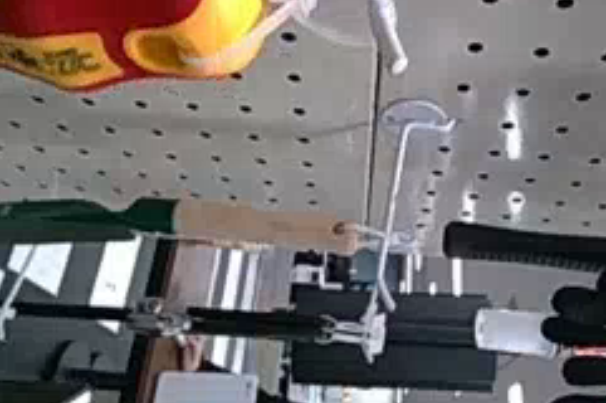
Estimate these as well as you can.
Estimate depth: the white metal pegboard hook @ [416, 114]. 28.4 centimetres.
